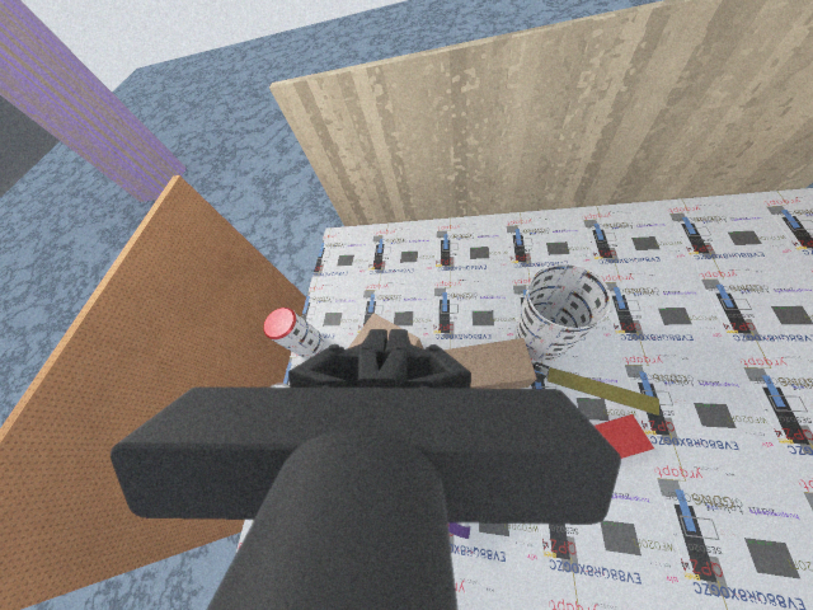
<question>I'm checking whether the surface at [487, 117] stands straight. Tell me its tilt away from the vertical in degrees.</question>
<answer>0</answer>
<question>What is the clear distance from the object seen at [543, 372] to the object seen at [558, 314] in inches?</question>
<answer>0.8</answer>
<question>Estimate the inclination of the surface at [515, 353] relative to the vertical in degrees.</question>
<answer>90</answer>
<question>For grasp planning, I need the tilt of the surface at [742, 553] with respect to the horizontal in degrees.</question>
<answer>0</answer>
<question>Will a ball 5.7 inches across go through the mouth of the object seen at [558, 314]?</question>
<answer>no</answer>
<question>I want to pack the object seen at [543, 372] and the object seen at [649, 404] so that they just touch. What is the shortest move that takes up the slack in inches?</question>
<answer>0.4</answer>
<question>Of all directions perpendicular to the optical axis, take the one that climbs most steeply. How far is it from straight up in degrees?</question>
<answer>60</answer>
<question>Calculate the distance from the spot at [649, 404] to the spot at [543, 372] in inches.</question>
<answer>6.9</answer>
